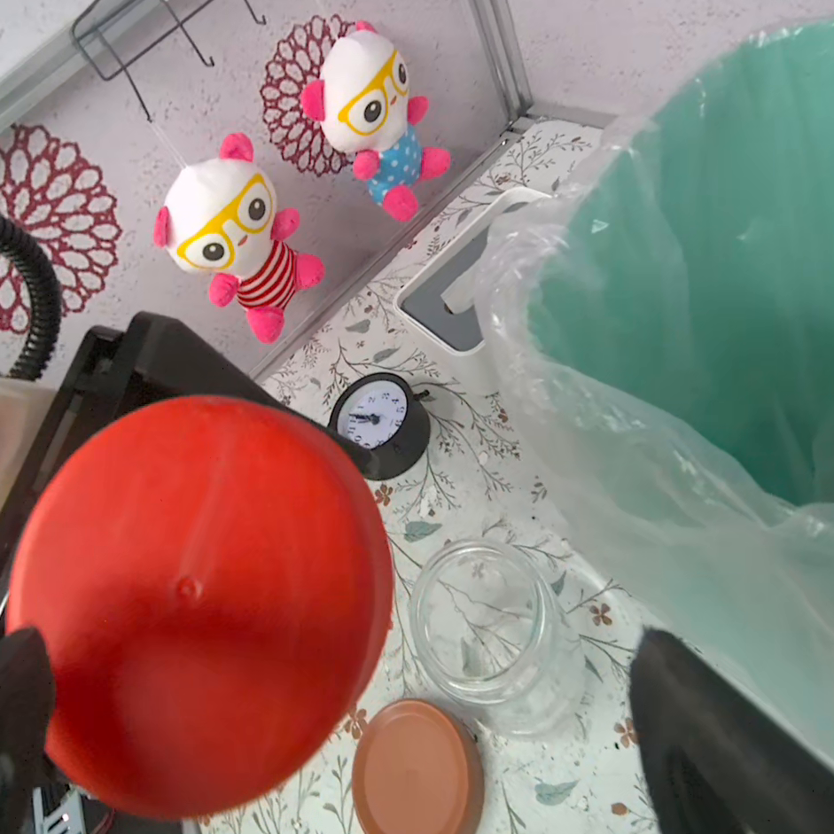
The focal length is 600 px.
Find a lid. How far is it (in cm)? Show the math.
Location: (417, 781)
Opposite edges: (352, 784), (483, 784)
Apparent size = 483 - 352 = 131 px
Physical size ≈ 8.4 cm
Distance from the camera = focal length * physical size / apparent size = 600 * 8.4 / 131 = 38.5 cm
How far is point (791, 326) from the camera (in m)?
0.336
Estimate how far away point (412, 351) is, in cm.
62.8
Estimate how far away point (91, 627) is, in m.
0.093
